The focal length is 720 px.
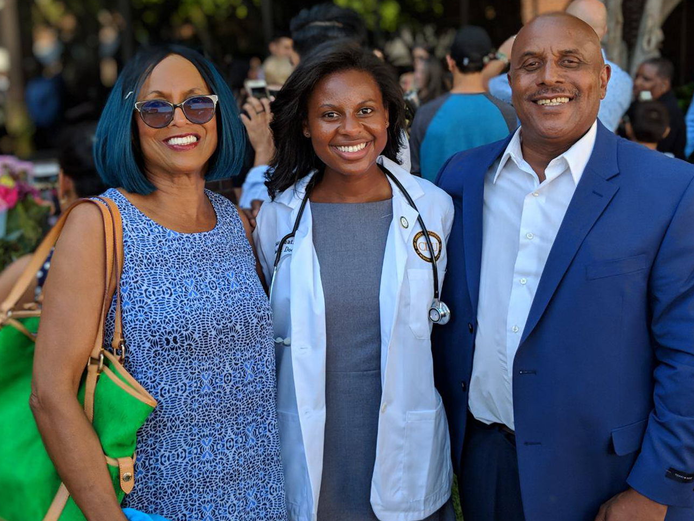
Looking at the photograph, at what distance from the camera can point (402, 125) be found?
2.83 meters

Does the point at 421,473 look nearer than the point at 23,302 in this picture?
No

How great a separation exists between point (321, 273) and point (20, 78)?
10677 mm

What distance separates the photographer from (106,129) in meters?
2.12

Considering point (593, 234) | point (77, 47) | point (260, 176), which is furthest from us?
point (77, 47)

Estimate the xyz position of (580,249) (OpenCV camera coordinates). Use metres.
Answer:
(0.66, -0.03, 2.03)

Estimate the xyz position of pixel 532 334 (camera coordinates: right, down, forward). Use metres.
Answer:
(0.54, 0.22, 2.10)

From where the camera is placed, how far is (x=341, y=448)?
8.14 ft

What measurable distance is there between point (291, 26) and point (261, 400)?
2.76 m

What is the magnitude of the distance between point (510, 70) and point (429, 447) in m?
1.27

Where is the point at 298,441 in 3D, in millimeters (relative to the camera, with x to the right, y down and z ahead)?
(-161, 604, 2428)

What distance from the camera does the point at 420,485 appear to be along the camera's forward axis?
2462mm

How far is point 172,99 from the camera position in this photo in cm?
214

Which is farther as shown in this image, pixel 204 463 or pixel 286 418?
pixel 286 418

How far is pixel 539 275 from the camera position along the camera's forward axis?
215cm

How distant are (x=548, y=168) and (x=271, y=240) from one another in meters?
0.98

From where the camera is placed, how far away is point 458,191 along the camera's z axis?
2.55m

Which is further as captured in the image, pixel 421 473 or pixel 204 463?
pixel 421 473

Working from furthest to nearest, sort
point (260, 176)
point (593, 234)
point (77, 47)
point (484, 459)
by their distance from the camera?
point (77, 47)
point (260, 176)
point (484, 459)
point (593, 234)

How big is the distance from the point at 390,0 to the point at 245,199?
36.3ft

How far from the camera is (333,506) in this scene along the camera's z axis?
2513 millimetres

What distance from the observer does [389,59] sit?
12477 mm

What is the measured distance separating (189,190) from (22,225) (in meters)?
2.44
